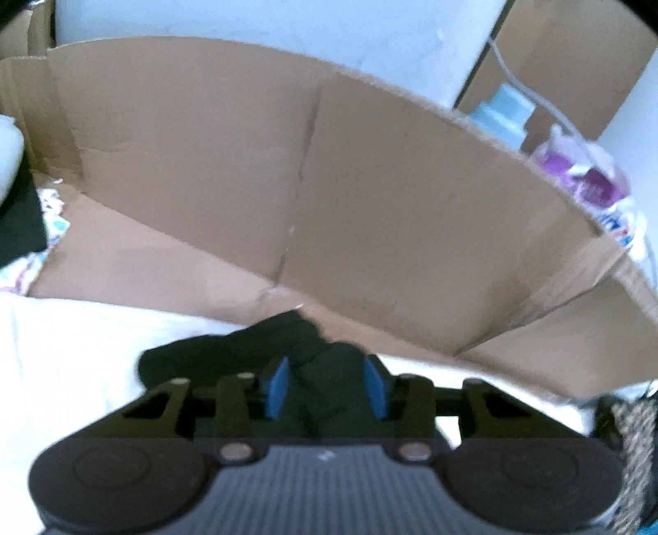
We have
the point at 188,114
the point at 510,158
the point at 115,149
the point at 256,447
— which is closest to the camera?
the point at 256,447

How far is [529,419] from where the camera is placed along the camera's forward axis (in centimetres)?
6.7

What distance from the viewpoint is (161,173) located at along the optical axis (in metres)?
0.233

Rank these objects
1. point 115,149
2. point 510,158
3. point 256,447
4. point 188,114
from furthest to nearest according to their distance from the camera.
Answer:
point 115,149, point 188,114, point 510,158, point 256,447

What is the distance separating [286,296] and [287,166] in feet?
0.419

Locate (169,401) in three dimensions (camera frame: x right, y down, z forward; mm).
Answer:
(-49, 32, 79)

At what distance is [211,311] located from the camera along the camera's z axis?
0.857ft

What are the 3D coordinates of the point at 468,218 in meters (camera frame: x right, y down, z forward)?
(0.091, -0.051, 0.184)

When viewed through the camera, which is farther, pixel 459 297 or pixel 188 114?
pixel 459 297

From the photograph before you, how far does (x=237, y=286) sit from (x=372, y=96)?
207 mm

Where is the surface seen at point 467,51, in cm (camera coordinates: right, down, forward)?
(11.1, -19.8, 16.9)

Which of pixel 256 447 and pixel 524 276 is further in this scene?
pixel 524 276

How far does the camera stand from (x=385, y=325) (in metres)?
0.295

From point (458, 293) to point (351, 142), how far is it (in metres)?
0.148

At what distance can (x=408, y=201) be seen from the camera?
7.57 inches

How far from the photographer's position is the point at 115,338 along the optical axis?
199 millimetres

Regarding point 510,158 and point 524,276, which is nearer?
point 510,158

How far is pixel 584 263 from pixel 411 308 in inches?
6.28

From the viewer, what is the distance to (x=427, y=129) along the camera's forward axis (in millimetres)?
150

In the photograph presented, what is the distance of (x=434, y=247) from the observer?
21.4 cm

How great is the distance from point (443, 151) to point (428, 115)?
0.080ft

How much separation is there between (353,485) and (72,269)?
1.111 ft

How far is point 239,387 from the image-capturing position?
91 millimetres
